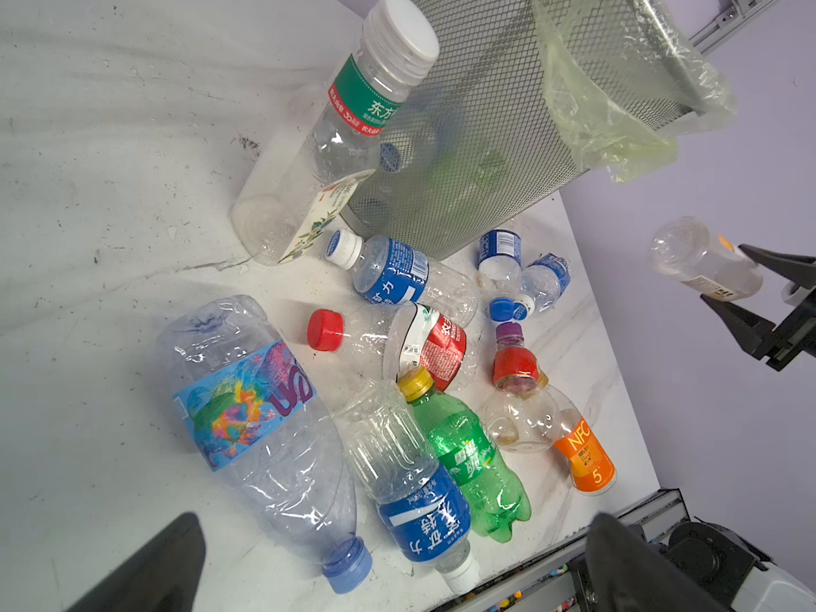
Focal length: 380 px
In a left-right mirrored copy of this photo, which side shows the orange-label bottle at pixel column 591, row 464, left or right?
Left
Scanning the photo from its right edge to its left, does the centre come after or before the orange-label bottle at pixel column 591, row 464?
After
